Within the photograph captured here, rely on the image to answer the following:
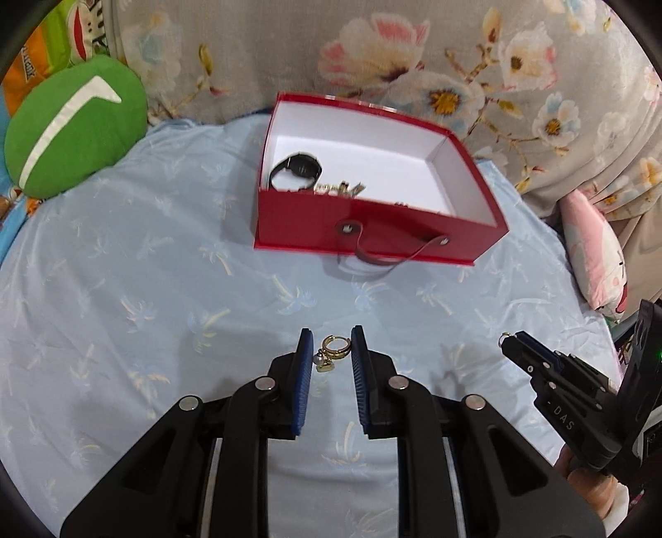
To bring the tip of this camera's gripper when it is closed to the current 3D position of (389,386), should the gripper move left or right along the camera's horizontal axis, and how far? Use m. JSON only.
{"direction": "right", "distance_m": 0.019}

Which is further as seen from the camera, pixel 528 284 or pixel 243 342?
pixel 528 284

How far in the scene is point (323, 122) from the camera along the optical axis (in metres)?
0.389

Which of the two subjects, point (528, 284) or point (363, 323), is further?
point (528, 284)

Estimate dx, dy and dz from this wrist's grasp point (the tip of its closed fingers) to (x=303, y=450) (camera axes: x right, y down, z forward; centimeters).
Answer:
(-2.2, 11.4, 3.8)

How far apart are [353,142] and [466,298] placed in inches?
13.09

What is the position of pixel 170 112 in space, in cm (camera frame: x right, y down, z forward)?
(-35.4, -34.5, 40.1)

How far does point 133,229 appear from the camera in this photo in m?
0.259

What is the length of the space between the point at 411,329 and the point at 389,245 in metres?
0.104

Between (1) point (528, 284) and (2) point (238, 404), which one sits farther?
(1) point (528, 284)

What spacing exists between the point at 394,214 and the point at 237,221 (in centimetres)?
19.2

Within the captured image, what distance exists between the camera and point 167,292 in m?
0.225

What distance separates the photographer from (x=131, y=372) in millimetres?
164

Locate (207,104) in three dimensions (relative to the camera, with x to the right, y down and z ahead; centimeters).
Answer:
(-25.5, -34.2, 40.3)

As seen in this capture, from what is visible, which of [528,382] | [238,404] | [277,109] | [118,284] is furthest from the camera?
[277,109]

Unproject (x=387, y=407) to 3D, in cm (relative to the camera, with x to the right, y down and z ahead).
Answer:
(1.7, 4.2, 6.8)

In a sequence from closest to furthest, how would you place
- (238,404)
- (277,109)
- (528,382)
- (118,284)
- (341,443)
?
(238,404)
(341,443)
(118,284)
(528,382)
(277,109)

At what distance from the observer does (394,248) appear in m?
0.312

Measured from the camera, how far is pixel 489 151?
48.9 centimetres

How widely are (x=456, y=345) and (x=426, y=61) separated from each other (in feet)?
1.563

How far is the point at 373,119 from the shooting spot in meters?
0.386

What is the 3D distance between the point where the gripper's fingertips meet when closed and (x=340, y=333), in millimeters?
120

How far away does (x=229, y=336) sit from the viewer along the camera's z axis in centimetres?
21.7

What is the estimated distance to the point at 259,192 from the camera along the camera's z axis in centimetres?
21.7

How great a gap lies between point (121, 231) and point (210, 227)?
135 mm

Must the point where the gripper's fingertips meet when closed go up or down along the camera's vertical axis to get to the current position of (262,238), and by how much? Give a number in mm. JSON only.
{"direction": "up", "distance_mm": 69}

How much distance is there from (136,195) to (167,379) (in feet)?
0.930
